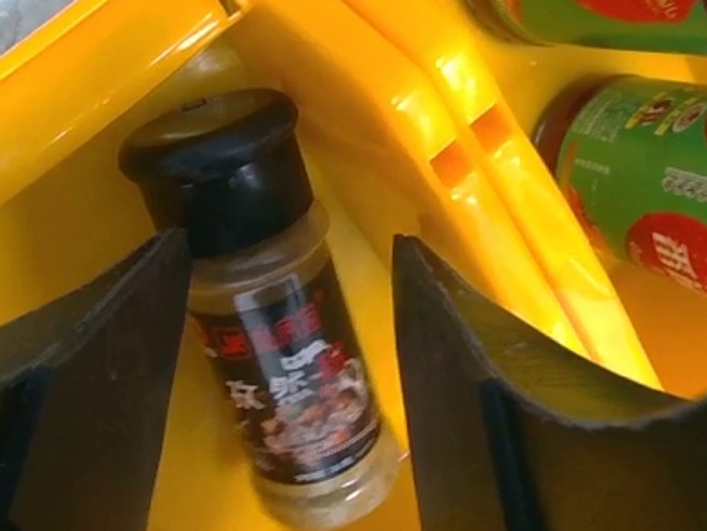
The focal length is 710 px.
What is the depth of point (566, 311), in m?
0.136
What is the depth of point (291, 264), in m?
0.150
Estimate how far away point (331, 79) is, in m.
0.124
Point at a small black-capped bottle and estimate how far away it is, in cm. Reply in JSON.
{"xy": [217, 166], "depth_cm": 13.9}
